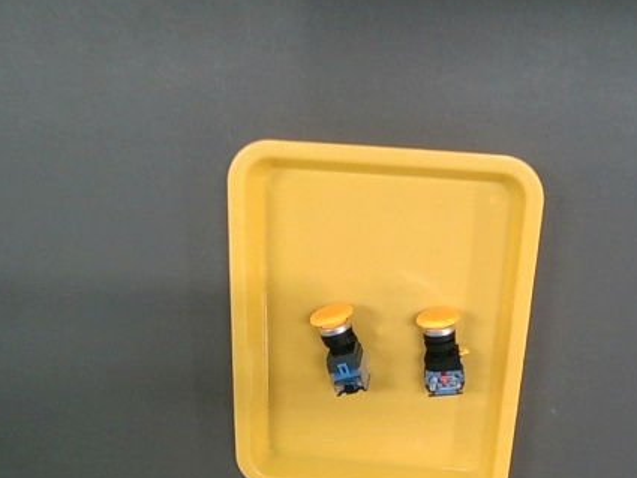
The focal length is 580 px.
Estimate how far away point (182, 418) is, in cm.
59.6
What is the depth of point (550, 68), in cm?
47.7
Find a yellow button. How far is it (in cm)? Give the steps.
Pixel: (331, 316)
Opposite edges: (310, 320), (353, 313)
Span in the image = sqrt((353 - 310)^2 + (320 - 313)^2) = 44 px
Real span: about 3.9 cm
Depth = focal length * real span / span in the image = 580 * 3.9 / 44 = 51.4 cm
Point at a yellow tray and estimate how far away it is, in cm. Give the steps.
Pixel: (388, 231)
Opposite edges: (232, 313), (527, 334)
Span in the image = sqrt((527 - 232)^2 + (334 - 313)^2) = 296 px
Real span: about 26.7 cm
Depth = focal length * real span / span in the image = 580 * 26.7 / 296 = 52.3 cm
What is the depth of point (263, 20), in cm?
48.1
